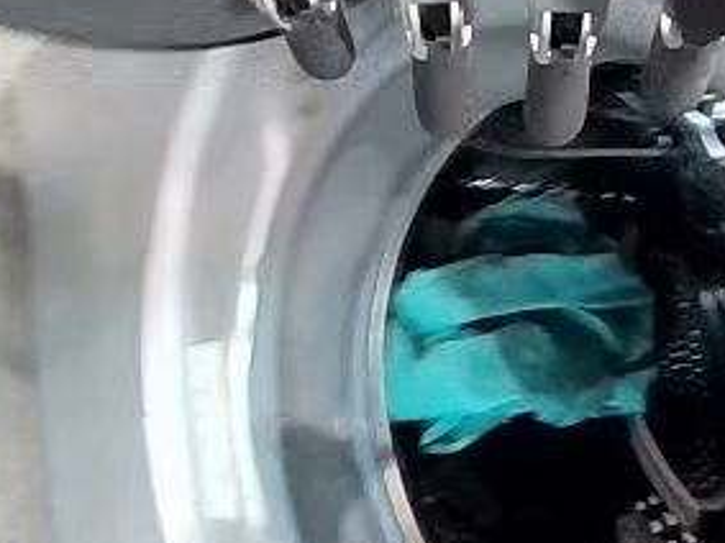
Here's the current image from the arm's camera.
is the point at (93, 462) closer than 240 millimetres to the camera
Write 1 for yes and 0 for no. 0
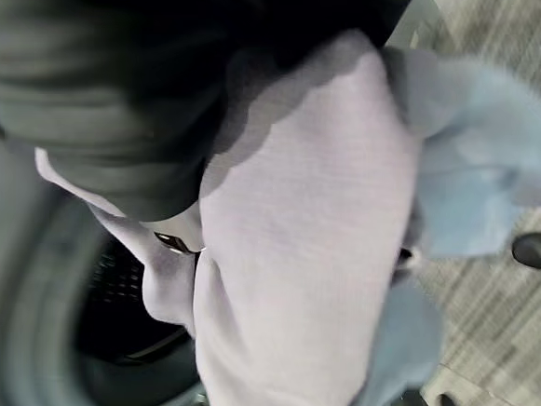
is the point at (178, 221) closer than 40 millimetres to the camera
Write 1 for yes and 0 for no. 0
